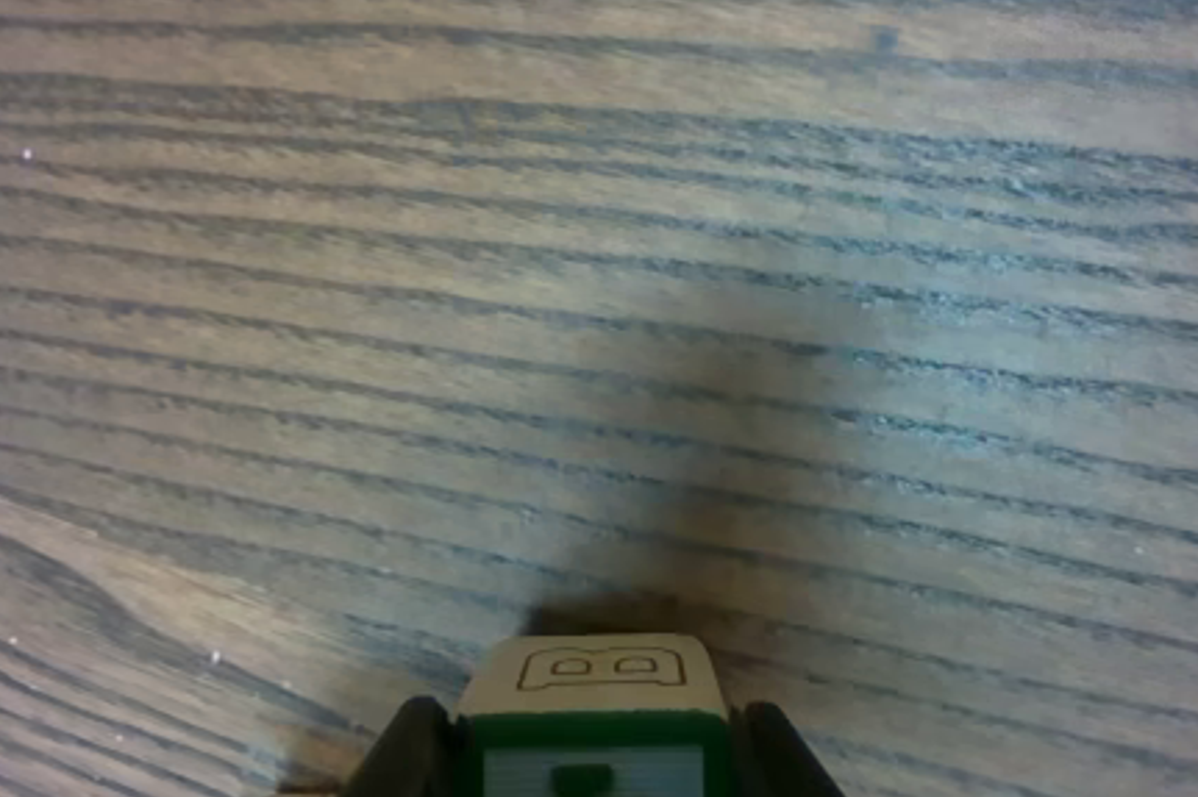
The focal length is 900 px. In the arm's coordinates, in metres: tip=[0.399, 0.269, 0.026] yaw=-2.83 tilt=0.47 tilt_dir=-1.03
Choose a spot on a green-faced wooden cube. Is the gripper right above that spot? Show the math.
Green-faced wooden cube: at (596, 745)
Going straight down, the gripper lands at: (620, 751)
Offset right in the image ≈ -0.001 m
Offset up in the image ≈ 0.004 m
Image right, in the arm's axes = (cos(yaw), sin(yaw)) = (cos(-2.83), sin(-2.83)) = (-0.952, -0.307)
Image up, in the arm's axes = (-sin(yaw), cos(yaw)) = (0.307, -0.952)
Move = offset right × image right + offset up × image up = -0.001 × (-0.952, -0.307) + 0.004 × (0.307, -0.952) = (0.002, -0.004) m
Goal = tip + move = (0.399, 0.269) + (0.002, -0.004) = (0.401, 0.265) m
Length of the move = √(0.002² + (-0.004)²) = 0.004 m
Lined up (within 0.02 m)? 0.004 < 0.02, so yes
